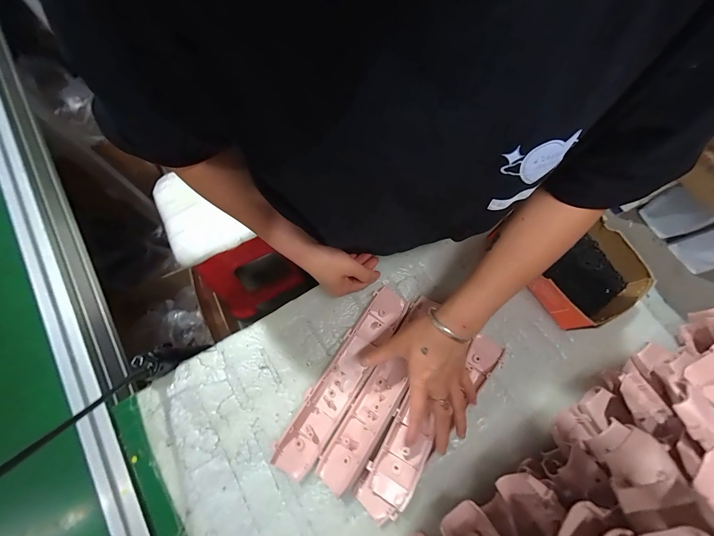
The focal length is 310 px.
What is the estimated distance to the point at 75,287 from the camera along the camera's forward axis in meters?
0.482

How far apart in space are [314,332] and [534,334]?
0.335m

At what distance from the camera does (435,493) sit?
1.321 ft

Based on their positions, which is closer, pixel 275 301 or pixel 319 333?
pixel 319 333

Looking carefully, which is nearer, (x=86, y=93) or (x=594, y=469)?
(x=594, y=469)

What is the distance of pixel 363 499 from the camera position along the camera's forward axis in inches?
15.17

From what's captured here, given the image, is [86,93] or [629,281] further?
[86,93]

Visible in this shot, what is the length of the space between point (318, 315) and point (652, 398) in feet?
1.398

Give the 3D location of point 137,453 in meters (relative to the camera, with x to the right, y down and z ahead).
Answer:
(-0.290, 0.245, 0.404)

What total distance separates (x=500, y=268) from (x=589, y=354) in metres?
0.271

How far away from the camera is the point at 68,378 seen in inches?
16.99

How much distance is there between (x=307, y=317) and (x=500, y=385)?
0.976ft

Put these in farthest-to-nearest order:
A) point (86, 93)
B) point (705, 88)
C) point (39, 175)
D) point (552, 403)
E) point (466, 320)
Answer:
point (86, 93) > point (39, 175) > point (552, 403) > point (466, 320) > point (705, 88)

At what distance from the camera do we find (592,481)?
0.327 meters

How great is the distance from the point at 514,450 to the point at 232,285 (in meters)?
0.955

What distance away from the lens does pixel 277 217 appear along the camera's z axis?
1.203 ft

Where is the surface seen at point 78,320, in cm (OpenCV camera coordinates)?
(-42.4, 8.0, 46.5)

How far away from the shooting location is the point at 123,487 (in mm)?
397

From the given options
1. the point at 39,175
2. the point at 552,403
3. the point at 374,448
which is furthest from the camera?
the point at 39,175

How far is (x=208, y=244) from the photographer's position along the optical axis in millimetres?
774

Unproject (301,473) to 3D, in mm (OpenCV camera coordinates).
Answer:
(-71, 262, 391)

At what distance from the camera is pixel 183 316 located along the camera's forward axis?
0.864m

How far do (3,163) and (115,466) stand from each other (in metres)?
0.533
